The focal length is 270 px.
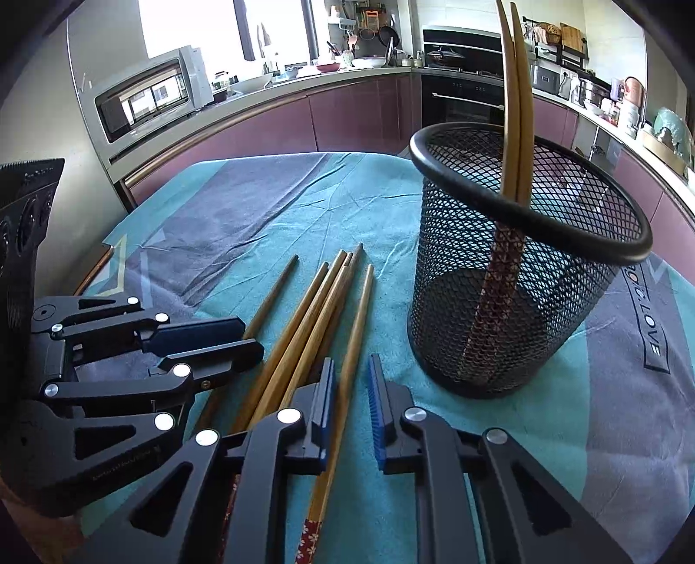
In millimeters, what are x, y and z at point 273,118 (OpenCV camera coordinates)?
(-241, -586, 687)

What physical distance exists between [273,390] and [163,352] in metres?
0.06

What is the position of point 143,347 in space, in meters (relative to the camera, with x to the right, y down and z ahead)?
(-0.101, 0.023, 0.102)

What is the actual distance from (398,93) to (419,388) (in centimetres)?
204.3

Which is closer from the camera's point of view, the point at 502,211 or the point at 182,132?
the point at 502,211

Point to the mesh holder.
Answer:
[513,295]

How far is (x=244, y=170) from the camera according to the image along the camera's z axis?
298 mm

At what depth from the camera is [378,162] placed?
0.25 metres

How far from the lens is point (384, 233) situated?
191 mm

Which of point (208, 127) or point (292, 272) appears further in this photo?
point (208, 127)

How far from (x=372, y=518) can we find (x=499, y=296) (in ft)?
0.32

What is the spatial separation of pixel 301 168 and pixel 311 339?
21.8cm

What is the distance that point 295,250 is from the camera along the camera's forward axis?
189mm

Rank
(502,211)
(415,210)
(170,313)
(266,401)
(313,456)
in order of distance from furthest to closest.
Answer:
1. (415,210)
2. (170,313)
3. (266,401)
4. (313,456)
5. (502,211)

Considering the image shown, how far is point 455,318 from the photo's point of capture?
9.0cm

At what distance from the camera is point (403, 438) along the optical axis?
0.07 metres

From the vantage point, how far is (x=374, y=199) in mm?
221

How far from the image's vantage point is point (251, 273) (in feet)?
0.59
